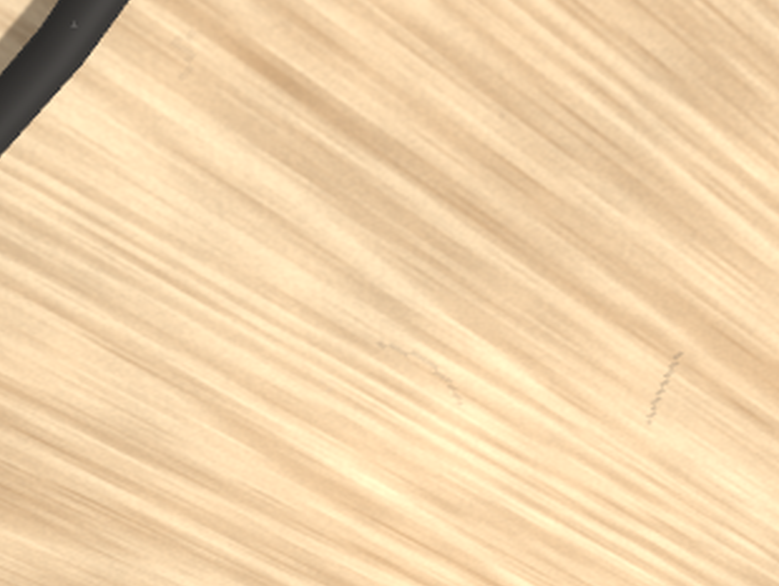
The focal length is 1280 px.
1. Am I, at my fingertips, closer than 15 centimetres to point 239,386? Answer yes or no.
Yes.
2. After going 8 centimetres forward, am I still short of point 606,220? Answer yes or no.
No.
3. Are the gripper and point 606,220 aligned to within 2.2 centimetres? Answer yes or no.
No.
